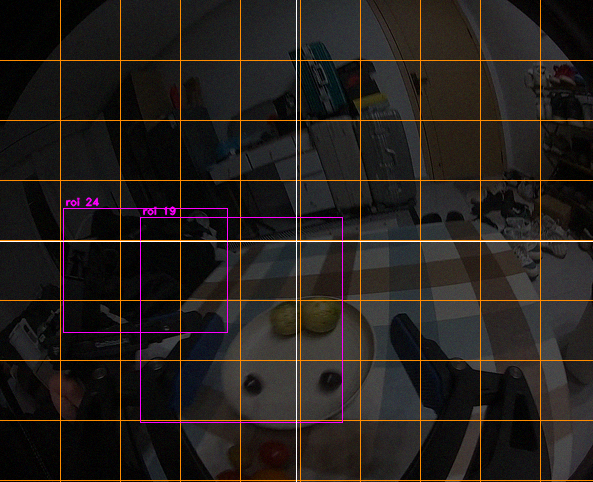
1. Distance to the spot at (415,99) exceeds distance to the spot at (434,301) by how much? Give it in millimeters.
Depth difference is 1174 mm.
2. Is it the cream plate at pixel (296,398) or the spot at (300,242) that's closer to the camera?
The cream plate at pixel (296,398), by the look of it.
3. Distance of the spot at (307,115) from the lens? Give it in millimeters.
Looks like 1457 mm.
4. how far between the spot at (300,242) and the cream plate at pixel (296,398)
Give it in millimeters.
roughly 395 mm
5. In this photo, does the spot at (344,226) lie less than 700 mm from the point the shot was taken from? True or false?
False
